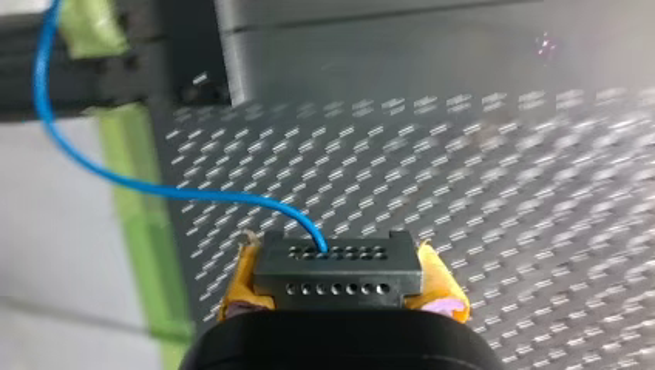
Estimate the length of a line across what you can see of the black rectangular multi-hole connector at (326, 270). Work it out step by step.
True span ≈ 3.9 cm
Edges: (255, 270), (420, 270)
Apparent span = 420 - 255 = 165 px
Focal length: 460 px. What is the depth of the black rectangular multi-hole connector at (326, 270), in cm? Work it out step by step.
Depth = focal length * true span / apparent span = 460 * 3.9 / 165 = 10.9 cm
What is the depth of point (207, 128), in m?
0.344
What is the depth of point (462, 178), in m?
0.293
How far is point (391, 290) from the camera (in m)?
0.111
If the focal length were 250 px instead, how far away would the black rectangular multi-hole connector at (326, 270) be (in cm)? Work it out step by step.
Depth = focal length * true span / apparent span = 250 * 3.9 / 165 = 5.9 cm
